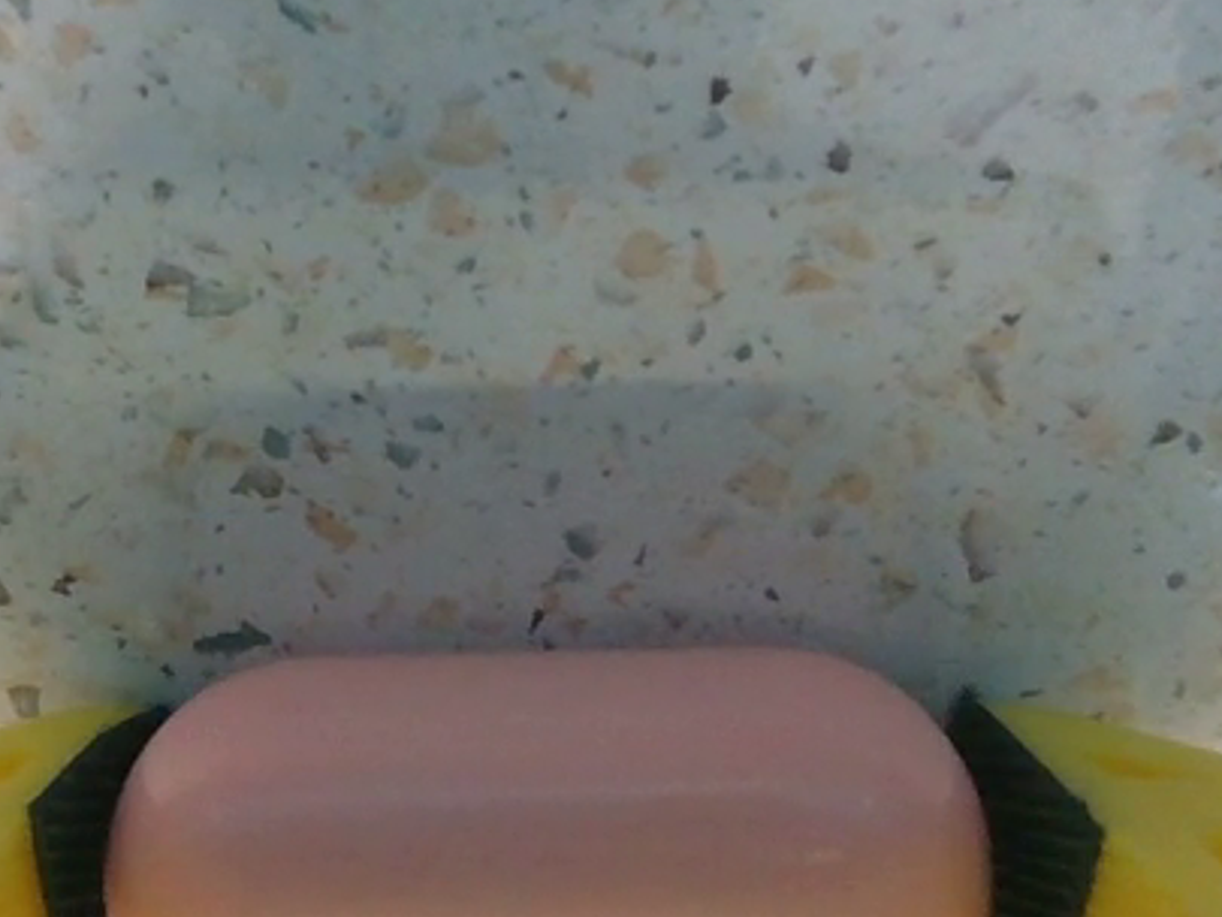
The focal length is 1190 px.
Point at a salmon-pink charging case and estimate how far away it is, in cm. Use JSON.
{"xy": [635, 843], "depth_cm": 7.3}
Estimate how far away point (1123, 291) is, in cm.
7.4
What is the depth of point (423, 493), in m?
0.08
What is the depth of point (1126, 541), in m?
0.08
